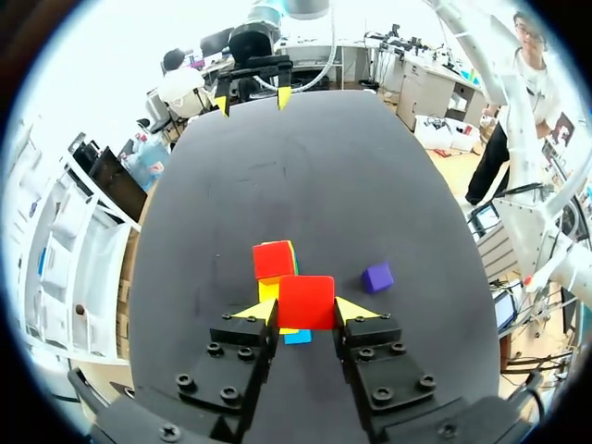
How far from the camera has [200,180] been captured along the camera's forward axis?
38.1 centimetres

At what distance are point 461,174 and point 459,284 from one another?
174.3cm

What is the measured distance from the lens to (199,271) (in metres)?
0.277

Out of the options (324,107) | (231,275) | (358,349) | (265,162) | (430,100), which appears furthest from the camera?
(430,100)

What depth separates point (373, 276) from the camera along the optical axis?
0.230 m

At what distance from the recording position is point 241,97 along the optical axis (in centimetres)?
178.0

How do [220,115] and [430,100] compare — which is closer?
[220,115]

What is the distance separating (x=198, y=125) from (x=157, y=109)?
2.445m

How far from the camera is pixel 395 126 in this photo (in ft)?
1.437

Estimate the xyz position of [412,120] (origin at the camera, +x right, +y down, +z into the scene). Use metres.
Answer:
(1.090, -1.077, 1.555)

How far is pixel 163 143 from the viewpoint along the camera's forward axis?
1476mm

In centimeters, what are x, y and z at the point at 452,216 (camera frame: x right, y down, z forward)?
(28.4, -1.8, 29.6)

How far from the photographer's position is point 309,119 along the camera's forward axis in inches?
18.28

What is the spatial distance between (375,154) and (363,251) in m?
0.225

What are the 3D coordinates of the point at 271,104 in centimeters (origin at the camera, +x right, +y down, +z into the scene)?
(-10.9, -39.6, 53.5)

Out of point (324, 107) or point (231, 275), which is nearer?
point (231, 275)

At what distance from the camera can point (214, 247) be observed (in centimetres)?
29.8

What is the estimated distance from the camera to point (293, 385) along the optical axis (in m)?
0.191

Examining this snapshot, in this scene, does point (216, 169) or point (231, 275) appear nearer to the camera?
point (231, 275)

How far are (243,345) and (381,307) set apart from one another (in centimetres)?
22.3

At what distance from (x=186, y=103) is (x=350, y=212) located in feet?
6.468

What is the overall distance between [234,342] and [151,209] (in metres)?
0.453

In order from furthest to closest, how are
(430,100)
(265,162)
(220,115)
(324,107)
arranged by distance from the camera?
(430,100)
(220,115)
(324,107)
(265,162)
